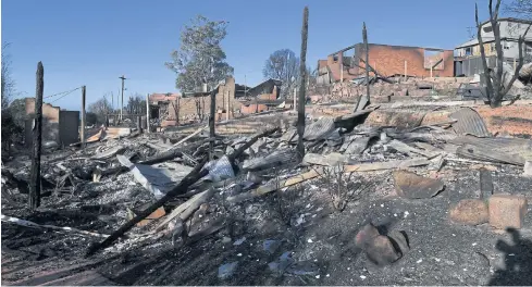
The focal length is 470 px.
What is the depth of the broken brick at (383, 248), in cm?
447.7
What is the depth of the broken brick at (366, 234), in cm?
477.0
